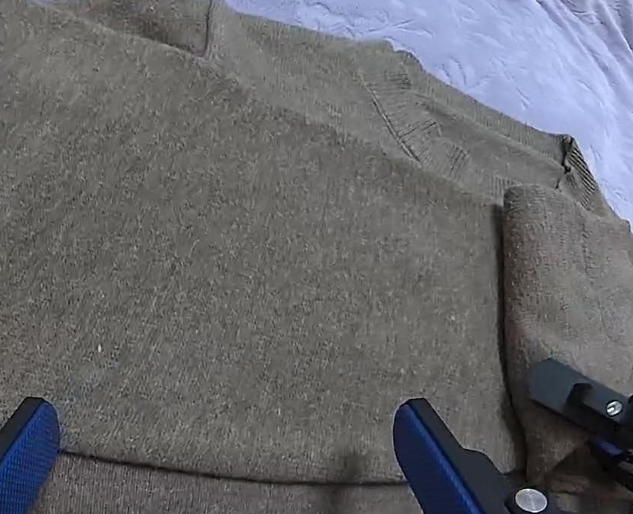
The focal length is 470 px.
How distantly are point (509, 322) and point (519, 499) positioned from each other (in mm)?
128

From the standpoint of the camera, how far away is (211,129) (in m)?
0.16

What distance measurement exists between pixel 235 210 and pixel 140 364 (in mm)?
63

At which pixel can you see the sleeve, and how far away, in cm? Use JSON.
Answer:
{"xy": [590, 281], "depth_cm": 22.7}

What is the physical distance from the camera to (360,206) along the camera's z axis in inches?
7.32

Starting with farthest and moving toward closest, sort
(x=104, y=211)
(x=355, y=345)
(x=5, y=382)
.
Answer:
1. (x=355, y=345)
2. (x=104, y=211)
3. (x=5, y=382)

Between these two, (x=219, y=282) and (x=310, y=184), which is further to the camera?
(x=310, y=184)

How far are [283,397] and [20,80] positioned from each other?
0.14 meters

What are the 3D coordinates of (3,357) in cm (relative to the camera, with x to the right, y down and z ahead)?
(-8.5, 2.8, 10.5)

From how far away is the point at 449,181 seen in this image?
8.51 inches

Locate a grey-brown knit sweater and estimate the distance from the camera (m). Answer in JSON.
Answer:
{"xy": [221, 226], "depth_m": 0.154}

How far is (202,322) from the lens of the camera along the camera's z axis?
5.44 inches

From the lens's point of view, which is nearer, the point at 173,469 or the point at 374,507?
the point at 173,469

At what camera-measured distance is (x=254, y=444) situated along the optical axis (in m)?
0.13

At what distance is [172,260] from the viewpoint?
142mm

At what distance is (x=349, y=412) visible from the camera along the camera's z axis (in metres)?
0.15

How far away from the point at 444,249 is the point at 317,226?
6.1 cm

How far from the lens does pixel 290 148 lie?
0.18 meters

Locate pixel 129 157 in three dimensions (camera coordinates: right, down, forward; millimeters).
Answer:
(-60, -33, 143)
